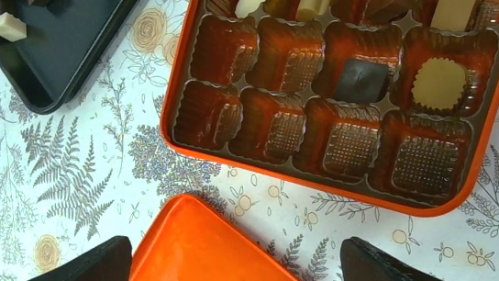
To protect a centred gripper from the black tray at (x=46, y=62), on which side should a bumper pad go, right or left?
Left
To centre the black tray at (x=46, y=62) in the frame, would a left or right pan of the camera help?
Left
